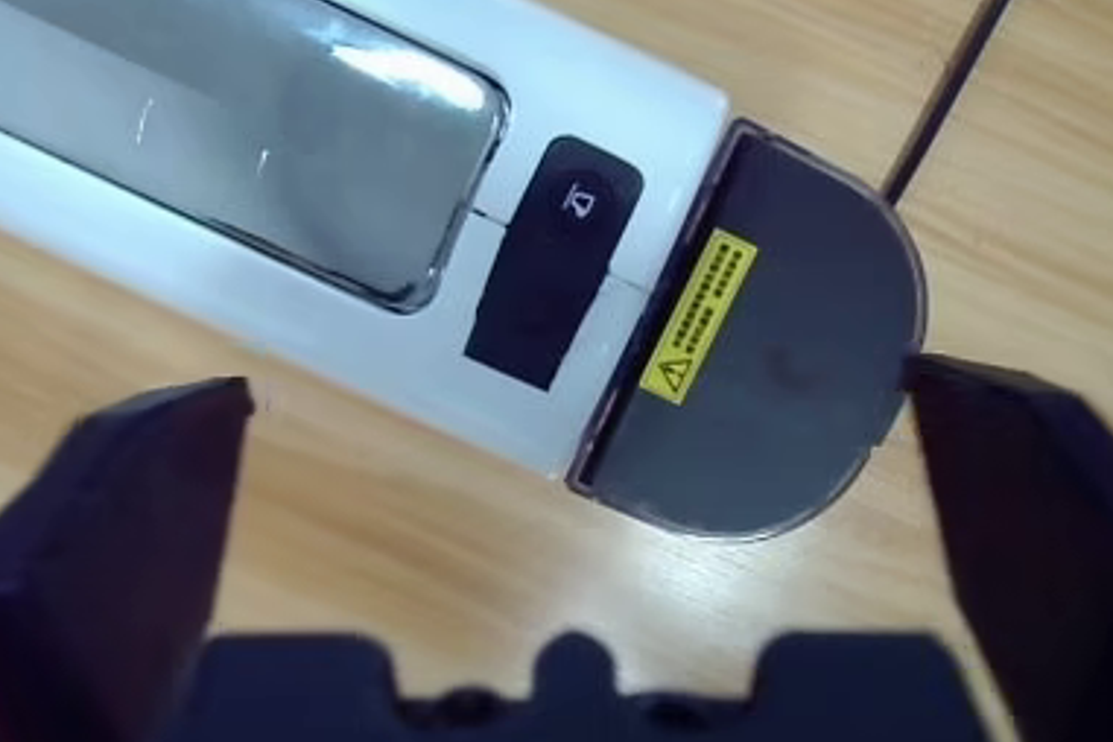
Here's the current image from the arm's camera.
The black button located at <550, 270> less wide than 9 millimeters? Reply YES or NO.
NO
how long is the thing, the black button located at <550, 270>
48 millimeters
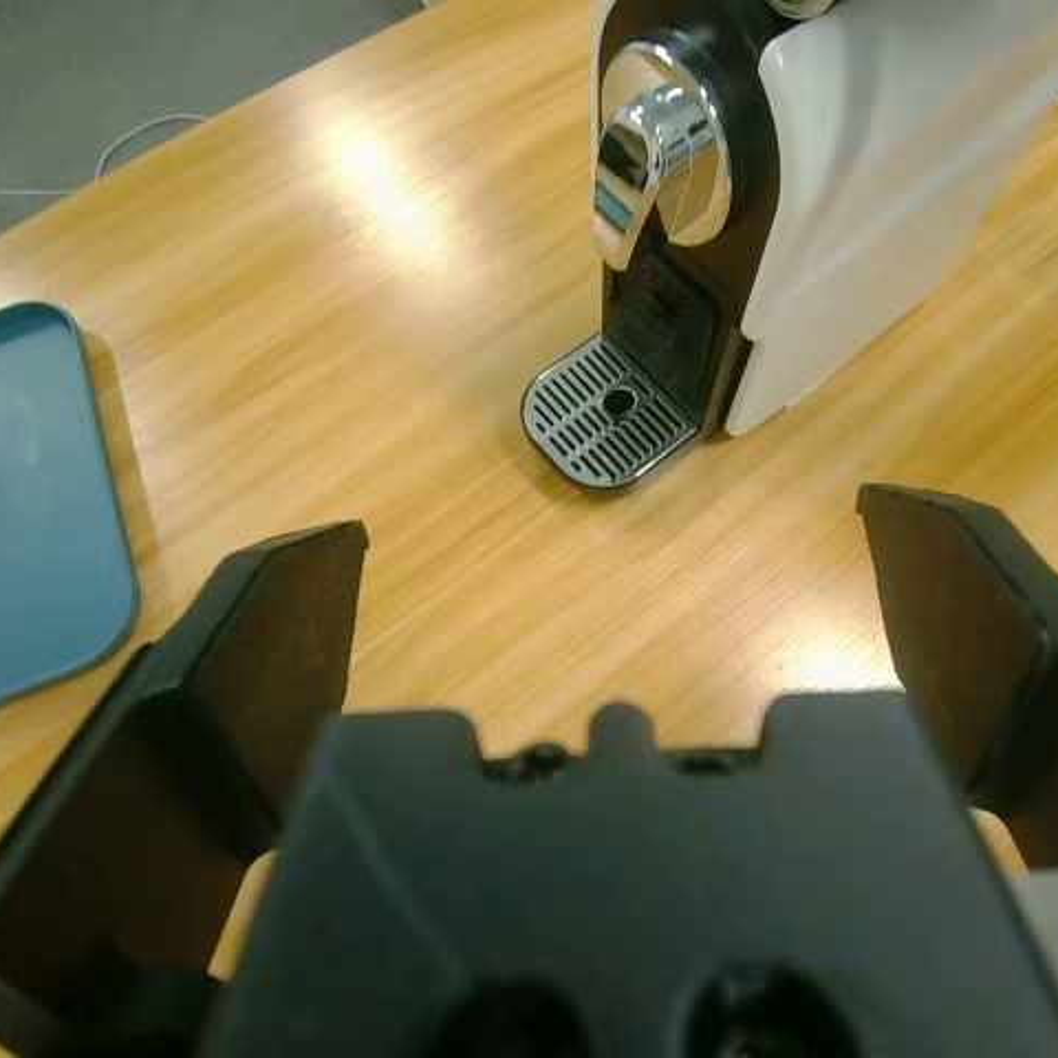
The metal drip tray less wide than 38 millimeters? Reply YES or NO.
NO
